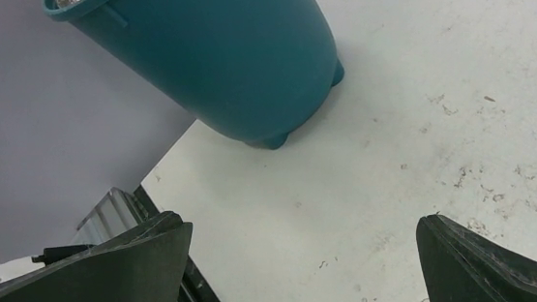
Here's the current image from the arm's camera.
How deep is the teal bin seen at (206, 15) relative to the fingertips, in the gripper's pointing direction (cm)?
24.1 centimeters more.
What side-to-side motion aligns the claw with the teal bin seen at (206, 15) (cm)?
Probably 8.3 centimeters to the left.
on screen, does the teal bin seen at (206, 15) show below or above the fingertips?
The teal bin seen at (206, 15) appears above the fingertips in the photo.
